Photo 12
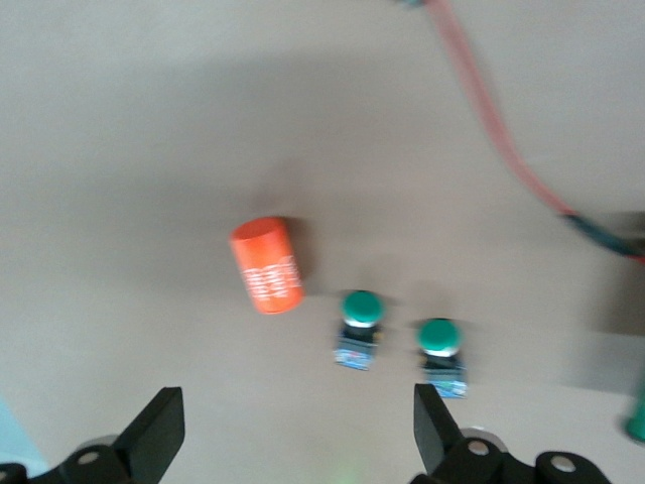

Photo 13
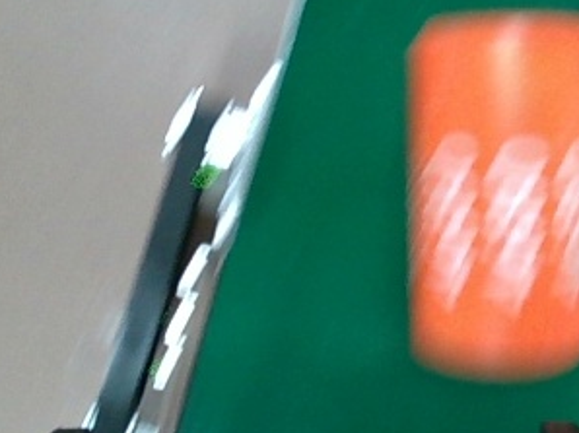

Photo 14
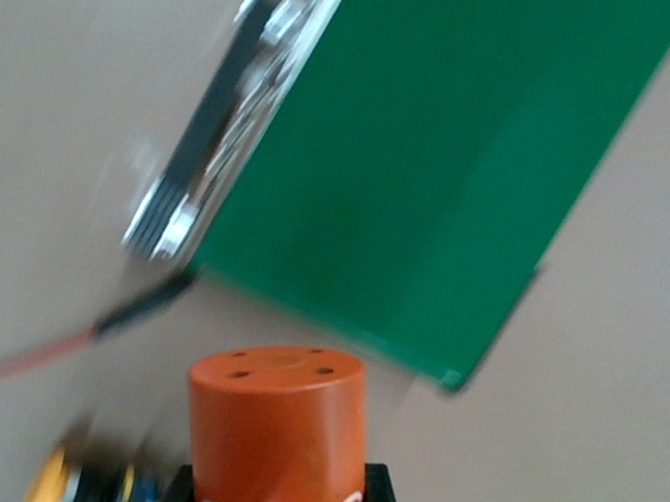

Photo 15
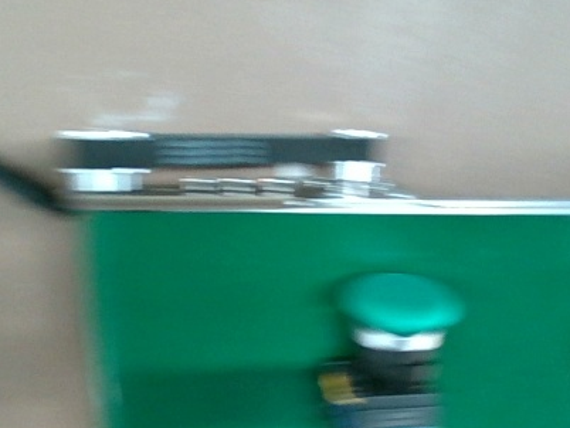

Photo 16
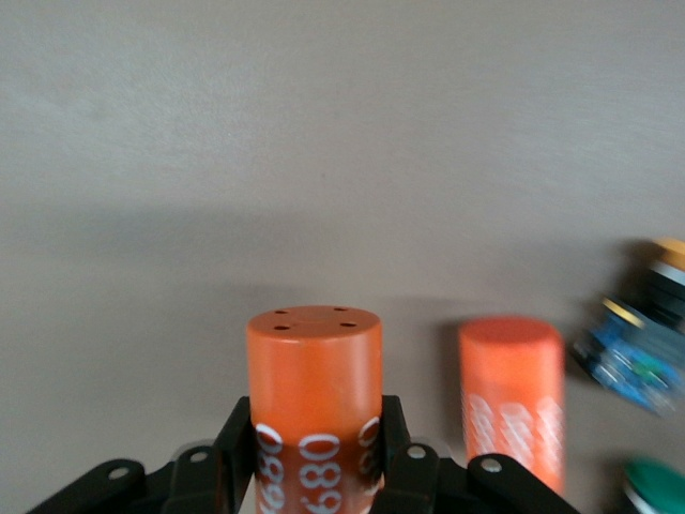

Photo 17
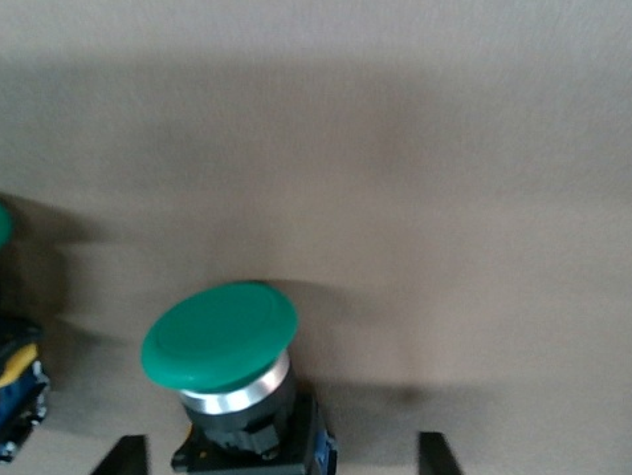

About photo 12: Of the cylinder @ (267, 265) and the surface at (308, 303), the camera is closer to the cylinder @ (267, 265).
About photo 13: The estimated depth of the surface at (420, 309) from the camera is 22 cm.
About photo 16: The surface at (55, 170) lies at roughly 23 cm from the camera.
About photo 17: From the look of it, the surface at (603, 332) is 14 cm from the camera.
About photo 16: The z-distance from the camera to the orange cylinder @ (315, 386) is 12 cm.
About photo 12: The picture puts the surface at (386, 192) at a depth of 33 cm.
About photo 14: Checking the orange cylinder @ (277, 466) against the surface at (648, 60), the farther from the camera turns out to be the surface at (648, 60).
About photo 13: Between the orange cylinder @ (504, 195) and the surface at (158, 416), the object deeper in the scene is the surface at (158, 416).
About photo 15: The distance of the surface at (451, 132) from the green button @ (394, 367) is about 13 cm.
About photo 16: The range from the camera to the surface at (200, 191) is 23 cm.
